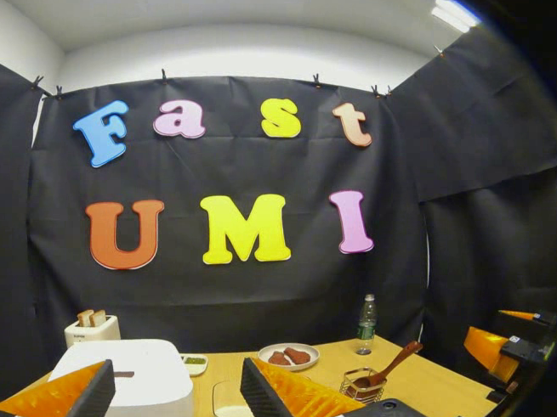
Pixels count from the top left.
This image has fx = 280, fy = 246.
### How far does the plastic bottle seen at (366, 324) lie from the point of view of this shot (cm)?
72.6 cm or so.

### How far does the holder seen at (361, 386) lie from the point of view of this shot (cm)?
41.6 cm or so.

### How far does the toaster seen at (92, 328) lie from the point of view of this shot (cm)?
50.9 cm or so.

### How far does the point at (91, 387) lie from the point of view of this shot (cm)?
7.2 cm or so.

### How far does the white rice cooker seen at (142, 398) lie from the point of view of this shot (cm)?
22.8 cm or so.

